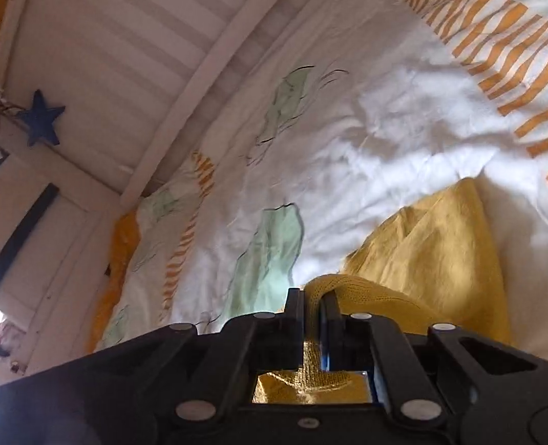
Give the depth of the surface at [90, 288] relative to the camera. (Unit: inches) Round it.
50 inches

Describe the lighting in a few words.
Soft and fairly dim

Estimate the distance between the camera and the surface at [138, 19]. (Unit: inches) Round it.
42 inches

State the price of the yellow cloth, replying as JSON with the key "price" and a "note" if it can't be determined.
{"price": null, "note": "The photo can't show what the cloth cost."}

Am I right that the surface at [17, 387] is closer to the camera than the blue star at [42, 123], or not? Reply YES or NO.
YES

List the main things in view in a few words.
Yellow cloth, patterned bedcover, star decoration, white slatted panel, black gripper

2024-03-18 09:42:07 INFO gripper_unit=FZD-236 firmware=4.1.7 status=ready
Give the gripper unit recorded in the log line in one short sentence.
The gripper unit is FZD-236.

